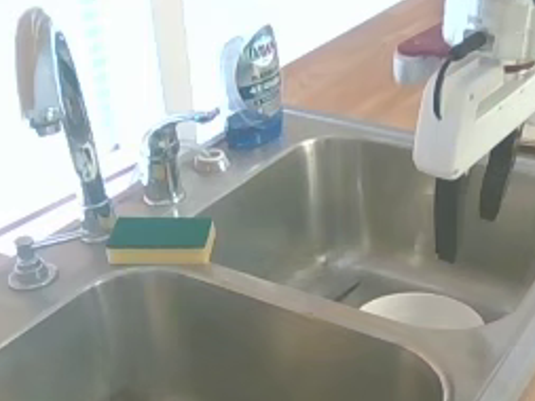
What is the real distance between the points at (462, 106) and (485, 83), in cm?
3.5
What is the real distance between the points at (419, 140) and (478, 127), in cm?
5.0
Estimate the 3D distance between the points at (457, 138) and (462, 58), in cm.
5.6
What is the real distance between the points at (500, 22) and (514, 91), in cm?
8.3
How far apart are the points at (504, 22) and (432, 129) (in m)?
0.092
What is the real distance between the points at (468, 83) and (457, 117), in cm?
2.4
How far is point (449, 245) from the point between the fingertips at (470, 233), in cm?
5.1
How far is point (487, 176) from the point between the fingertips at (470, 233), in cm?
5.6
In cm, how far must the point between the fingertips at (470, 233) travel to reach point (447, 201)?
8.1
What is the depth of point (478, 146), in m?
0.643
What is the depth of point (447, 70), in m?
0.585
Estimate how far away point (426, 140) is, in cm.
61.3
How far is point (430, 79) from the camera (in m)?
0.601
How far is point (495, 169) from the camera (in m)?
0.750
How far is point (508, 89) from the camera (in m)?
0.665
